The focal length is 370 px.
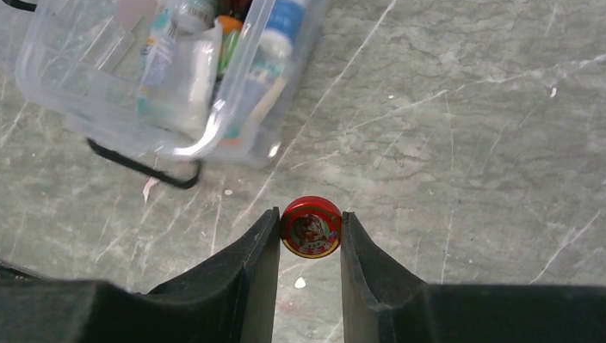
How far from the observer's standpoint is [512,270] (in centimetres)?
28.6

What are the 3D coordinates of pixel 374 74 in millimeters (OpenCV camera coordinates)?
(63, -86, 327)

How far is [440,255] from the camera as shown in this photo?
30.1 centimetres

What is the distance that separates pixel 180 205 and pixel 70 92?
0.594 feet

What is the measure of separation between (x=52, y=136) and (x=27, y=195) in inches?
2.77

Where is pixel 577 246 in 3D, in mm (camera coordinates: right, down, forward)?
(213, 58, 275)

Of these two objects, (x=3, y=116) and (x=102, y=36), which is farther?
(x=3, y=116)

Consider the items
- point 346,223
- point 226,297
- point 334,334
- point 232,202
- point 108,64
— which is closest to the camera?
point 226,297

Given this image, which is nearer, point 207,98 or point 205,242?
point 207,98

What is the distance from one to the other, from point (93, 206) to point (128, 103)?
112 mm

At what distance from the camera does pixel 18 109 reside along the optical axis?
430 millimetres

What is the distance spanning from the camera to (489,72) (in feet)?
0.989

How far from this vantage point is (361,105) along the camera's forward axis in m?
0.328

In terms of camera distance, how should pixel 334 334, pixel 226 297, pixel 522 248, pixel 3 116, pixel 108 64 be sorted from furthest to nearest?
pixel 3 116
pixel 108 64
pixel 334 334
pixel 522 248
pixel 226 297

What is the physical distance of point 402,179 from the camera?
31.4 centimetres

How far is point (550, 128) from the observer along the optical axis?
0.286 meters

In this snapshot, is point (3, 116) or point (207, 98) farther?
point (3, 116)

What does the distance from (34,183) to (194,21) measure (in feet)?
0.857

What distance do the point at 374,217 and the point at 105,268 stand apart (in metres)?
0.274

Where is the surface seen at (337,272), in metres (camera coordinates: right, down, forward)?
(0.031, 0.088, 0.322)

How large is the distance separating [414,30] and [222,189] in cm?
22.6

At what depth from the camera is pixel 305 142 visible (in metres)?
0.339

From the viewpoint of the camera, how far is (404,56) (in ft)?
1.055
